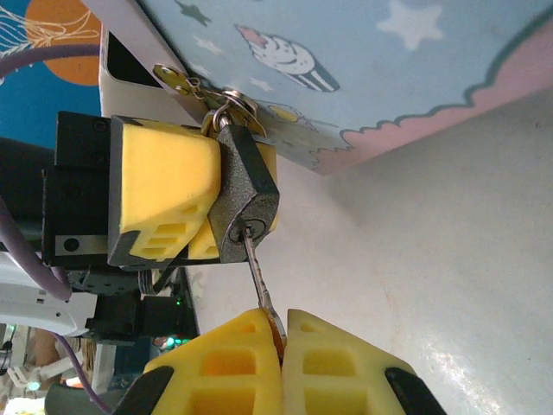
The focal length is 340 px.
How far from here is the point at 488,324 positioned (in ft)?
0.401

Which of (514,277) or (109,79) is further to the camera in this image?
(109,79)

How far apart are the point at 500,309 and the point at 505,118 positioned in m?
0.071

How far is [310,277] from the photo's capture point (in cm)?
23.5

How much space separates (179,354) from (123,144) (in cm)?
6.4

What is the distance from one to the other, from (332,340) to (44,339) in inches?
43.20

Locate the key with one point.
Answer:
(257, 277)

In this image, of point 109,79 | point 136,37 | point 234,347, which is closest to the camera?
point 234,347

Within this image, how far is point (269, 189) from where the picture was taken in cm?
9.1

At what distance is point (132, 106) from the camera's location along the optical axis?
16.6 centimetres

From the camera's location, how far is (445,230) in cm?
14.4

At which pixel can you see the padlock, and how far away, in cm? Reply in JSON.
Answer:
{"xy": [246, 192], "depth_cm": 9.0}

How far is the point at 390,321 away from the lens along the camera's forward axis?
0.537ft

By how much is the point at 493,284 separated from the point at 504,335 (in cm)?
1.7

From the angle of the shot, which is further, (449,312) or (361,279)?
(361,279)

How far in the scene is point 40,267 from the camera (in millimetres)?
148

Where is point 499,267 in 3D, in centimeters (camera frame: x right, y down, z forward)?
(8.2, 2.2, 12.2)

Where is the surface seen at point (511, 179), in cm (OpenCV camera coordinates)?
(8.7, -1.0, 12.3)

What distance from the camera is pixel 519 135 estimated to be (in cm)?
12.3
